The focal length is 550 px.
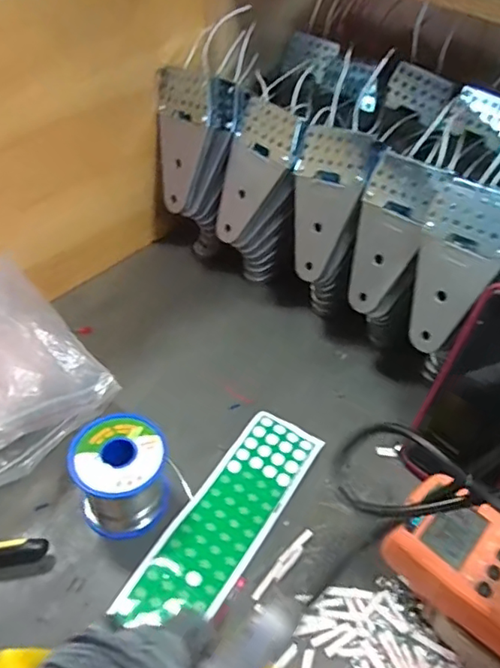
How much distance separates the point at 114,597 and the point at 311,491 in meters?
0.164

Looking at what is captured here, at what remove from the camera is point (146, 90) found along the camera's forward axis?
542 mm

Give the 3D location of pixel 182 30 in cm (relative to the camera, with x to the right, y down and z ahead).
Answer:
(-6.5, -29.5, 53.6)

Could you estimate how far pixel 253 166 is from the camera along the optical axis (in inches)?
20.95

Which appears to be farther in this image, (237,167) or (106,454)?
(237,167)

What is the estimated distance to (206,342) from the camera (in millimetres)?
546

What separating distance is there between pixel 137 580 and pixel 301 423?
0.184 metres

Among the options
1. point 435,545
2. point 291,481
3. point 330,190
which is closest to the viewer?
point 435,545

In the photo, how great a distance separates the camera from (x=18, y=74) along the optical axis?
42.7 centimetres

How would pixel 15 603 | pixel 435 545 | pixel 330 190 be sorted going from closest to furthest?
pixel 435 545 → pixel 15 603 → pixel 330 190

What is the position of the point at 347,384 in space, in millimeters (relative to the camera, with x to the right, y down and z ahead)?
(92, 48, 525)

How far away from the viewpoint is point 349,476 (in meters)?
0.464

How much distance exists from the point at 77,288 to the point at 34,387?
19.3cm

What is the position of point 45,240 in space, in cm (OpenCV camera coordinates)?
(-19.7, -9.0, 53.5)

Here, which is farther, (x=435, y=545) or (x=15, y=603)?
(x=15, y=603)

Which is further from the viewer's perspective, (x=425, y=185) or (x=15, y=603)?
(x=425, y=185)

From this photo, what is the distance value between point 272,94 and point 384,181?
15.3 centimetres

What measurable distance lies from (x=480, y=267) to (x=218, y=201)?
270mm

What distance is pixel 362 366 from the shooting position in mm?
540

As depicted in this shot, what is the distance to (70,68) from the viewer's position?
1.531 feet

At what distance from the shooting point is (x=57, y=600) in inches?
14.93

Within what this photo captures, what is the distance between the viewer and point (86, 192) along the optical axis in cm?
54.7

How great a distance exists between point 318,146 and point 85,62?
21.5cm
